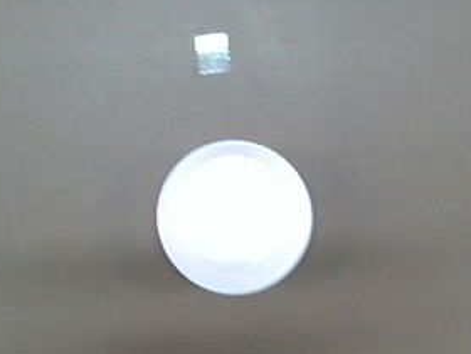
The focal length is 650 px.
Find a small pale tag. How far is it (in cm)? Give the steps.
Location: (211, 53)
Endpoints: (211, 34), (214, 75)
Span in the image = sqrt((214 - 211)**2 + (75 - 34)**2) = 41 px
Real span ~ 3.2 cm
Distance = focal length * real span / span in the image = 650 * 3.2 / 41 = 50.7 cm
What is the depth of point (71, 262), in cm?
55.4
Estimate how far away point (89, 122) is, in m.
0.533
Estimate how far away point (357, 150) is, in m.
0.548
